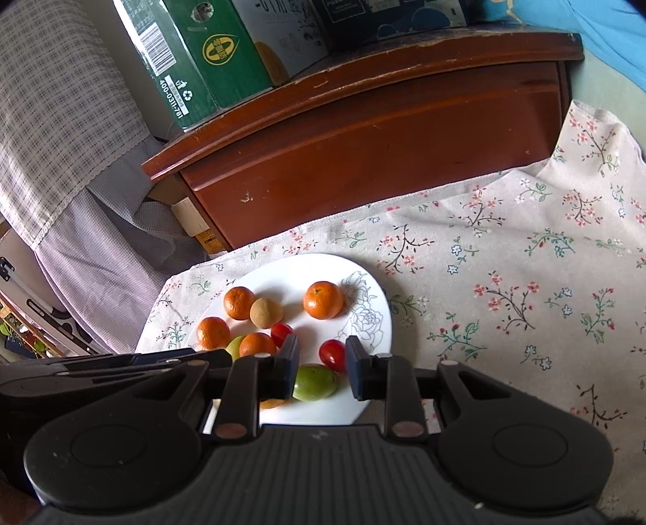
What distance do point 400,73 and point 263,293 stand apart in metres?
0.25

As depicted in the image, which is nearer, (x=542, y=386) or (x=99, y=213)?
(x=542, y=386)

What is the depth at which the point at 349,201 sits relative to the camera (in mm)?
327

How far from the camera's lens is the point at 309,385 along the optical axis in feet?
0.63

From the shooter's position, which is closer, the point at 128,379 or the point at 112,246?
the point at 128,379

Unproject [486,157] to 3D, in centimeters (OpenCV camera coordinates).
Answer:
(17.8, -12.2, 26.9)

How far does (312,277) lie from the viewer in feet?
0.95

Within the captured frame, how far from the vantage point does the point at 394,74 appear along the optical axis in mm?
208

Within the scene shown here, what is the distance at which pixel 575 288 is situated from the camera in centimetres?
17.3

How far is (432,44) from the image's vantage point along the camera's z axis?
0.18m

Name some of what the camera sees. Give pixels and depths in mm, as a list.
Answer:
- green plum (315, 382): 191 mm
- plate (363, 282): 253 mm
- red tomato (331, 354): 204 mm

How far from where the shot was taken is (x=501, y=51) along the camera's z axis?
0.570 feet

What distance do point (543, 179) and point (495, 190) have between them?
2.40 inches

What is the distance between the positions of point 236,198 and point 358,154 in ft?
0.48

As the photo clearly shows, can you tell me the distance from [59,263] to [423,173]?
0.66 metres

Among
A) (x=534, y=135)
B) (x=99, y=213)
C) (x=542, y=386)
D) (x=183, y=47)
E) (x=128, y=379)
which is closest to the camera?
(x=128, y=379)

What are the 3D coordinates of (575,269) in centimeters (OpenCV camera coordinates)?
(21.1, -0.2, 18.0)

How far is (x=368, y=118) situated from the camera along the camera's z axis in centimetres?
25.3
